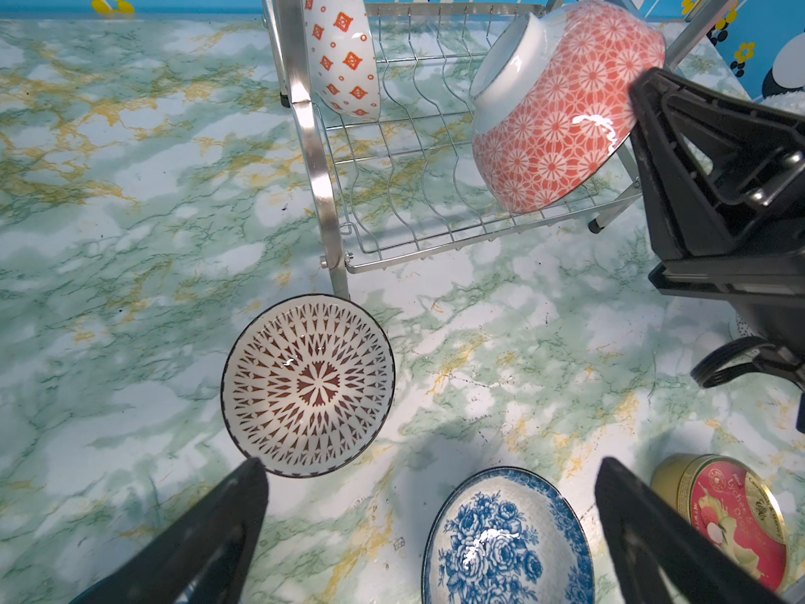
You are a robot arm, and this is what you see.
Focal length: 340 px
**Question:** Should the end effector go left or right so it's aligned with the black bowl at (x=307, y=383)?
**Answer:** Left.

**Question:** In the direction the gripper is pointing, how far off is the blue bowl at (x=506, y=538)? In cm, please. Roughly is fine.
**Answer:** 9cm.

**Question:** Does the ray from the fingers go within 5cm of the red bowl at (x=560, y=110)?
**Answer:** No.

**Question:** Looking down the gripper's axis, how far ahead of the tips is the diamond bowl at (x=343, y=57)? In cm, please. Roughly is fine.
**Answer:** 24cm.

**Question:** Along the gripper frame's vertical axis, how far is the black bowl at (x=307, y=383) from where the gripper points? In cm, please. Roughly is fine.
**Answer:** 10cm down.

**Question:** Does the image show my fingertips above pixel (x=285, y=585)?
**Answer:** Yes.

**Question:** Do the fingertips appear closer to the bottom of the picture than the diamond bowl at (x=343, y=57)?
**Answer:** Yes.

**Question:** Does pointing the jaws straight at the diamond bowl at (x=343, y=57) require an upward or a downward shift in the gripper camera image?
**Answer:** Up.

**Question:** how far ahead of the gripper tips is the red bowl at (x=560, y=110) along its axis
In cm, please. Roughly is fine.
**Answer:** 12cm.

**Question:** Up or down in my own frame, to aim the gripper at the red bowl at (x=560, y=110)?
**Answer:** Up.

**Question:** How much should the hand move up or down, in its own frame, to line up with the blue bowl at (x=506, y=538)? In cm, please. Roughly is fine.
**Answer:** 20cm down.

